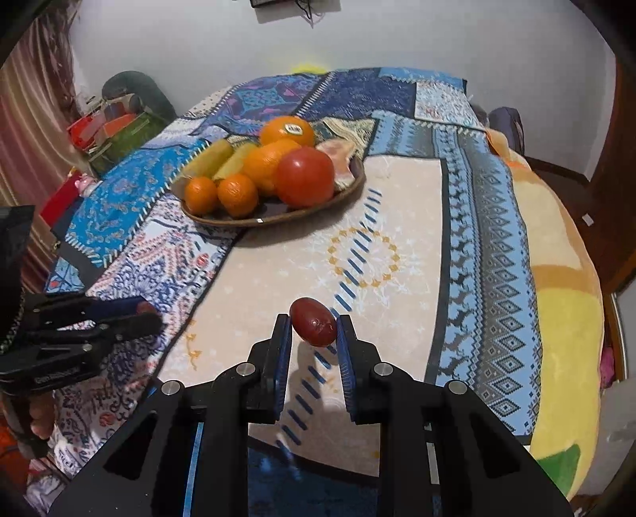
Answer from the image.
From the look of it, the spot at <165, 125> is 125 centimeters from the camera.
The depth of the spot at <144, 237> is 24 centimeters.
The 3D distance between the spot at <144, 237> and the spot at <453, 428> comes to 31 centimeters.
